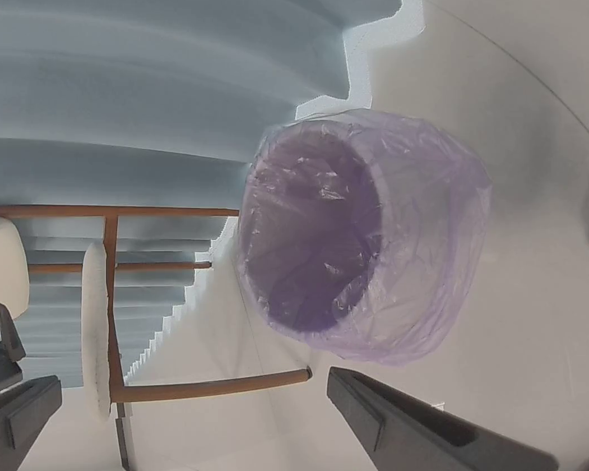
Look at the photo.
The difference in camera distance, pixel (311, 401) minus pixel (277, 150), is 0.264 m.
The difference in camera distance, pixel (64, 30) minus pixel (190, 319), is -0.911 m.
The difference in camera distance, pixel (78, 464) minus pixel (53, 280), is 1.294 m.
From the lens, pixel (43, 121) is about 0.314 m away.
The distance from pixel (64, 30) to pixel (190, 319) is 1.118 m.
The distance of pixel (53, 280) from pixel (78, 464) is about 2.978 m.
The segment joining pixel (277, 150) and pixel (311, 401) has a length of 0.534 m.
